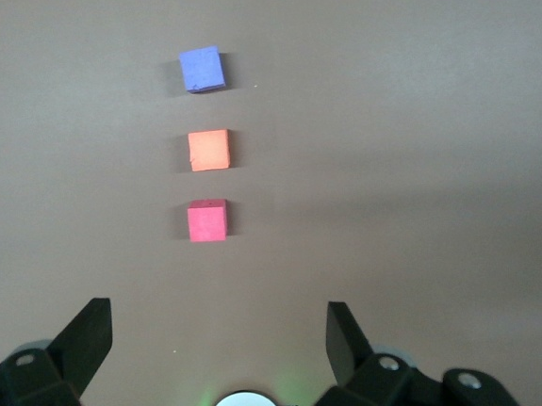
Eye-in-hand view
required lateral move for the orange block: Left.
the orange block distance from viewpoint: 0.589 metres.
